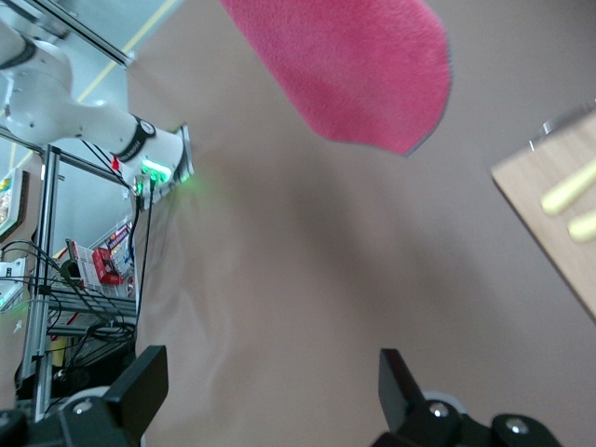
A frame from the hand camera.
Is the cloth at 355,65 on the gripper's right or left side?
My answer: right.
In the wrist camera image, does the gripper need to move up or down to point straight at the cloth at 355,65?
I'd say up.
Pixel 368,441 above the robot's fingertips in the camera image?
No.
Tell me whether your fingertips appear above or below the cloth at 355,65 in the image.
The fingertips appear below the cloth at 355,65 in the image.
